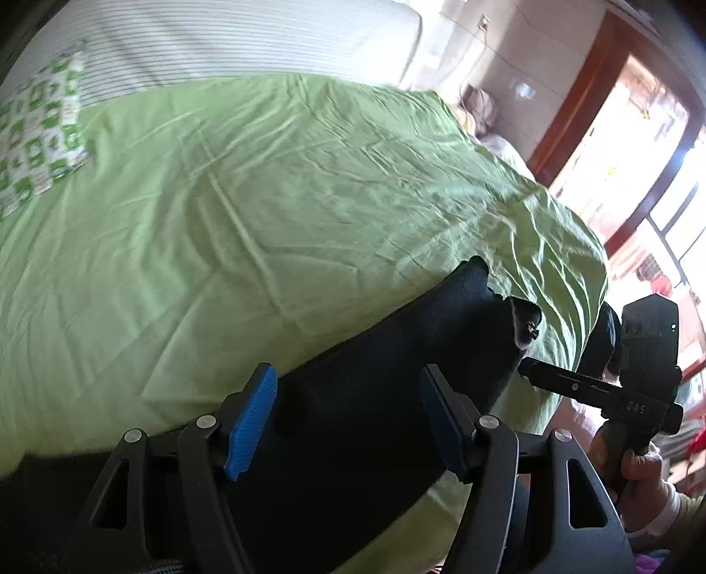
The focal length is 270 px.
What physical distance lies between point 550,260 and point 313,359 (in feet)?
1.179

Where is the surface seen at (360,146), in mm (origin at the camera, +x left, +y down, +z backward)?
(-19, -217, -357)

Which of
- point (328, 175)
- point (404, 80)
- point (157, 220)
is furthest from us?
point (404, 80)

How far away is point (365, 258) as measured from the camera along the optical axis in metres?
0.244

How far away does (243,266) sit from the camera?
0.717ft

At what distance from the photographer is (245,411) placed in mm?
82

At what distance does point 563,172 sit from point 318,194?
73.84 inches

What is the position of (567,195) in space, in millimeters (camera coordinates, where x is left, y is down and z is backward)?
(-1622, -722, -1404)

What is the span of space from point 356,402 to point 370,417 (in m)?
0.013

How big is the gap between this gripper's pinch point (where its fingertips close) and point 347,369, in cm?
3.6

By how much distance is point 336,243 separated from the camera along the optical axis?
0.248 meters

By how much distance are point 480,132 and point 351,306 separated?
5.170 feet

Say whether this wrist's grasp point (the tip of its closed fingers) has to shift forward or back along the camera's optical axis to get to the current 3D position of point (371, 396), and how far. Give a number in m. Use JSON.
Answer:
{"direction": "forward", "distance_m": 0.029}

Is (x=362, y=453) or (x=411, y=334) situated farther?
(x=411, y=334)

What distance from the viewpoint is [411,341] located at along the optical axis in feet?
0.591

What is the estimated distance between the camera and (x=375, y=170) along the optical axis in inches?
13.04

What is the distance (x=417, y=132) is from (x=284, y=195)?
1.141 ft

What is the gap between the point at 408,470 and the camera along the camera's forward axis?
14.0cm

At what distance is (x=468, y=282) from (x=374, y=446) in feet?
0.485

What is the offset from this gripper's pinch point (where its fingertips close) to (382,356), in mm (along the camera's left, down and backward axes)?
(-23, 6, -42)

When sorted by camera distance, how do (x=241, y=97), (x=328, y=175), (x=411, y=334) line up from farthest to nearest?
(x=241, y=97), (x=328, y=175), (x=411, y=334)

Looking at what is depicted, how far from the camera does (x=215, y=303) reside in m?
0.198

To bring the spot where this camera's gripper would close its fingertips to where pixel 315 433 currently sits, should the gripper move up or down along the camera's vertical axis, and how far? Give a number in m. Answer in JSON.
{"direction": "down", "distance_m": 0.047}

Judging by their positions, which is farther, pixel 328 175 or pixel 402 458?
pixel 328 175

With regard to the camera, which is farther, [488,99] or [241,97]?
[488,99]

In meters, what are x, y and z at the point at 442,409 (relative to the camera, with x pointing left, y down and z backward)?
(-0.034, 0.042, -0.087)

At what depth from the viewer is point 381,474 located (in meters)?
0.137
